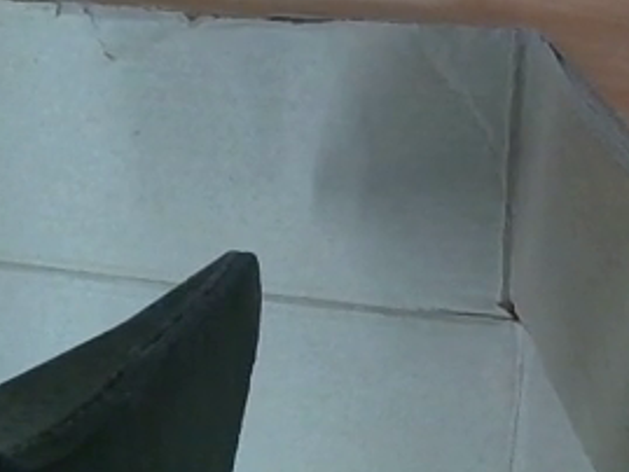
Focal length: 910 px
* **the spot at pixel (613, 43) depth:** 0.148m
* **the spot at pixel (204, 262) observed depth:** 0.190m
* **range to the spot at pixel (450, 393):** 0.189m
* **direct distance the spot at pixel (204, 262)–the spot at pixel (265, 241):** 0.014m
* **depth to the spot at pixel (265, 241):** 0.184m
